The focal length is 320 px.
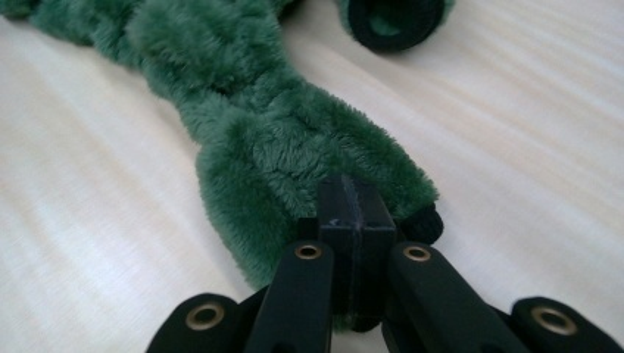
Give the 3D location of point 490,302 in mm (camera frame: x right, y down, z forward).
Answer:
(59, 41, 104)

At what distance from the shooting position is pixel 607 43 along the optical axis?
0.490 feet

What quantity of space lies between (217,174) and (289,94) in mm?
33

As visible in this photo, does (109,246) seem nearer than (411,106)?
Yes

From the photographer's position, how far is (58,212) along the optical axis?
123 mm

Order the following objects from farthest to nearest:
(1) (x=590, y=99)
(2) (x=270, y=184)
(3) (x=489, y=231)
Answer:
(1) (x=590, y=99), (3) (x=489, y=231), (2) (x=270, y=184)

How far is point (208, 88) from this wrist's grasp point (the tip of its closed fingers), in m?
0.06

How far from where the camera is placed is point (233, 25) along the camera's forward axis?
113 mm

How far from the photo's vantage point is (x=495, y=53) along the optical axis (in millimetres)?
149

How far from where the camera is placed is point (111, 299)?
10.9 cm

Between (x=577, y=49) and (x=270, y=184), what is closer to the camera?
(x=270, y=184)

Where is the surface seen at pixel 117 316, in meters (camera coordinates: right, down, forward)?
(-0.065, 0.047, 0.106)

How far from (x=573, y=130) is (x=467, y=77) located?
47mm

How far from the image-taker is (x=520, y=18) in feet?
0.52

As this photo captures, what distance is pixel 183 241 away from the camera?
4.57 inches

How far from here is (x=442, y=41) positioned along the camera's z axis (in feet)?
0.50

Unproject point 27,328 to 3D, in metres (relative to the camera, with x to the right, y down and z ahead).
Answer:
(-0.094, 0.051, 0.106)

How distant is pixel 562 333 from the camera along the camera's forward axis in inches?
2.00

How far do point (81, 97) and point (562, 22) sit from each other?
0.761 ft

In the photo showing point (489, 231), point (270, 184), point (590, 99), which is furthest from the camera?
point (590, 99)

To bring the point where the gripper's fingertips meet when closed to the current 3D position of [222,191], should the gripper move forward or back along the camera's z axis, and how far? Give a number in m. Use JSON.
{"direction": "back", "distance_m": 0.021}

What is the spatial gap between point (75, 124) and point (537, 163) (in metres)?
0.19

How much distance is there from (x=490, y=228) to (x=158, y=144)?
0.441ft

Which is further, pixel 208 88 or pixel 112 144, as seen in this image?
pixel 112 144

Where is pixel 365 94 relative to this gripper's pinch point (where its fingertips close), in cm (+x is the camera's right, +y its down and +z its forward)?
(1.5, -4.2, 2.9)

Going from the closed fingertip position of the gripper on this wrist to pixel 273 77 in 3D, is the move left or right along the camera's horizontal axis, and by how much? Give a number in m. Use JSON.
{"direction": "left", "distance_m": 0.022}

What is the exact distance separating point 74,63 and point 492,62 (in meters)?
0.20
